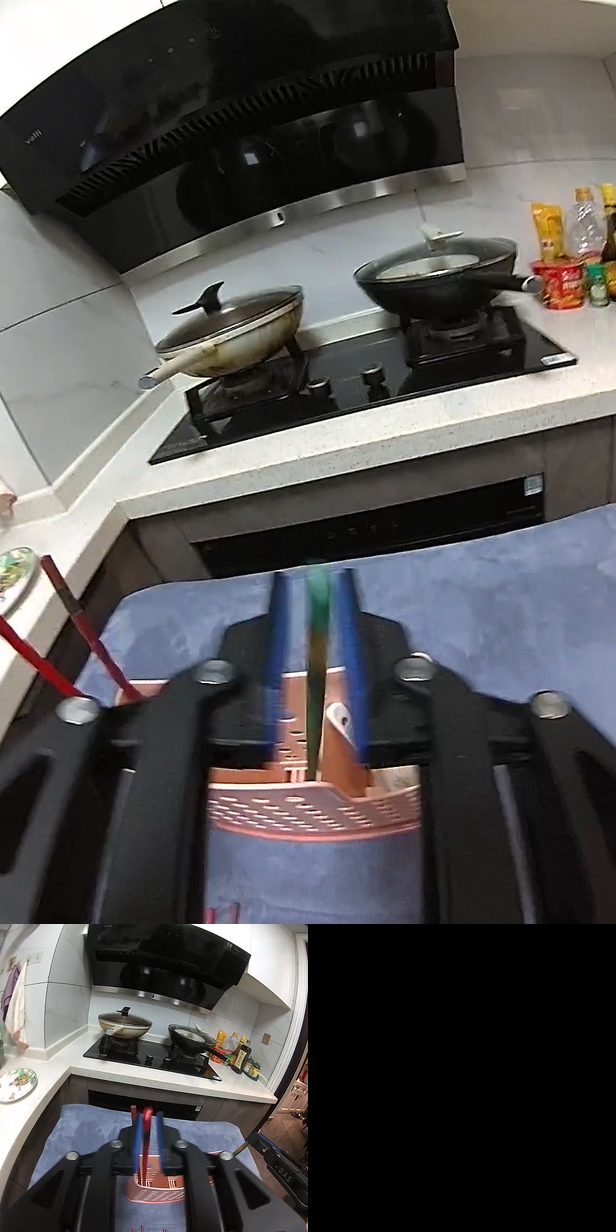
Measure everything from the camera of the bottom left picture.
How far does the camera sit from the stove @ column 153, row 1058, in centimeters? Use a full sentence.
The distance between the lens and the stove @ column 153, row 1058 is 80.4cm.
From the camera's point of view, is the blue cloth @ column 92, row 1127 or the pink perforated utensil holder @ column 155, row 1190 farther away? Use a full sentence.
Given the pink perforated utensil holder @ column 155, row 1190 and the blue cloth @ column 92, row 1127, the farther one from the lens is the blue cloth.
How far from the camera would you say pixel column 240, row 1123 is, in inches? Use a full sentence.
Pixel column 240, row 1123 is at a depth of 34.3in.
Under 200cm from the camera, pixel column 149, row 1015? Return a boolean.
true
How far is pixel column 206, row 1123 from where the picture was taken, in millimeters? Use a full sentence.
Pixel column 206, row 1123 has a depth from the camera of 533mm.
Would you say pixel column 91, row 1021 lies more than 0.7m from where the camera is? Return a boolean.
true
